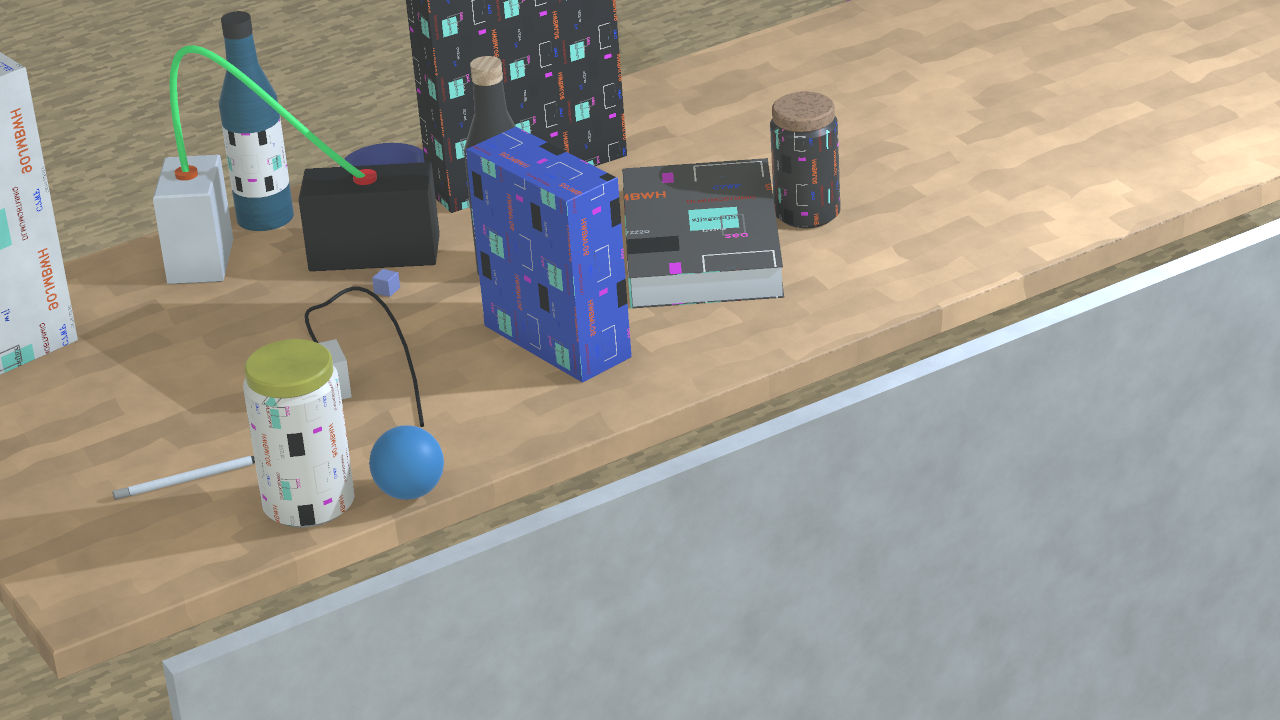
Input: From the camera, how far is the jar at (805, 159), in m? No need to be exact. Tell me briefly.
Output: The estimated depth of the jar at (805, 159) from the camera is 3.1 m.
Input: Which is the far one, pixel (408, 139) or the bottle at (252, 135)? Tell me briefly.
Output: Of the two, pixel (408, 139) and the bottle at (252, 135), the farther is pixel (408, 139).
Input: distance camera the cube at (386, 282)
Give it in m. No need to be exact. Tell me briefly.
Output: Relative to the camera, the cube at (386, 282) sits at a depth of 3.1 m.
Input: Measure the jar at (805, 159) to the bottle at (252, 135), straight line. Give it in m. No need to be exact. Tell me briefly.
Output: The jar at (805, 159) and the bottle at (252, 135) are 0.6 m apart.
